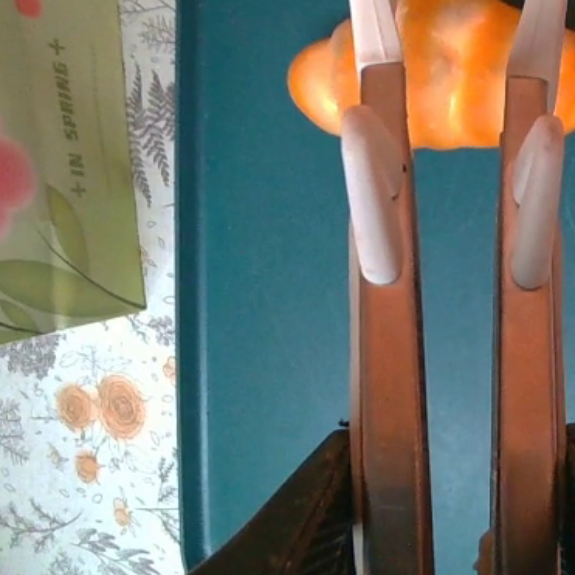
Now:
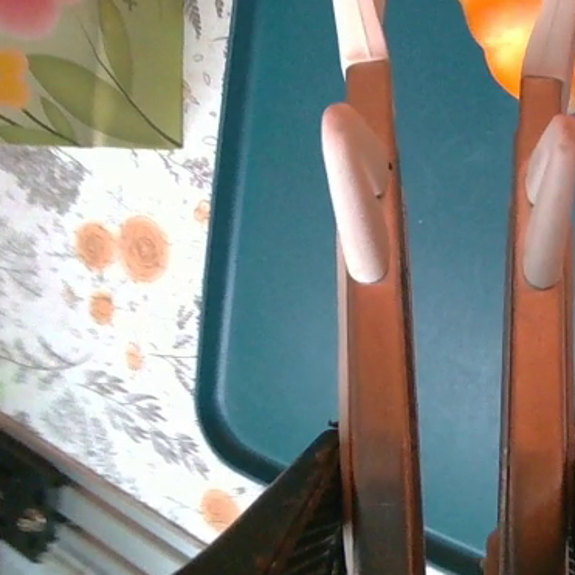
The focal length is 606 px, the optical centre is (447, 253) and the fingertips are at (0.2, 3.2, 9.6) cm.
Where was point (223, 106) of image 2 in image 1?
[178, 253]
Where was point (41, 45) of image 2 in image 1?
out of view
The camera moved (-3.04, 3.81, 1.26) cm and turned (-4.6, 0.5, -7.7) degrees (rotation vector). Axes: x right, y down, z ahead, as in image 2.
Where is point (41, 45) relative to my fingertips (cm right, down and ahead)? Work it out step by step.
In image 1: out of view, so can't triangulate
Depth by eye ≈ 24.7 cm
Right of the camera ≈ -16.8 cm
Down from the camera ≈ -8.6 cm
Offset = (right, down, depth) - fingertips = (-16.8, -8.6, 24.7) - (0.2, 3.2, 9.6) = (-17.0, -11.8, 15.1) cm
Between the fingers? no
